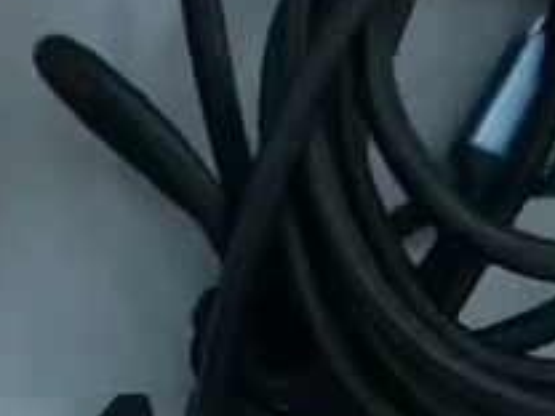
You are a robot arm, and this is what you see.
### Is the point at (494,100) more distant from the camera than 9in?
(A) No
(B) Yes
(A) No

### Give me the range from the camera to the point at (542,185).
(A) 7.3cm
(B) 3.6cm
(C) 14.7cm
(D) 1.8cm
(C) 14.7cm

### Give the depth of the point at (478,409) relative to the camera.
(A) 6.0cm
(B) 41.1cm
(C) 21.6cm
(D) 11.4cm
(D) 11.4cm

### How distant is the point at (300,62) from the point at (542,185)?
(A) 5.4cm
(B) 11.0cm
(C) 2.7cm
(A) 5.4cm

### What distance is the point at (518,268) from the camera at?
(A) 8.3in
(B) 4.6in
(B) 4.6in

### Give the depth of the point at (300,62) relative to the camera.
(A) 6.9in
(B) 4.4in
(B) 4.4in

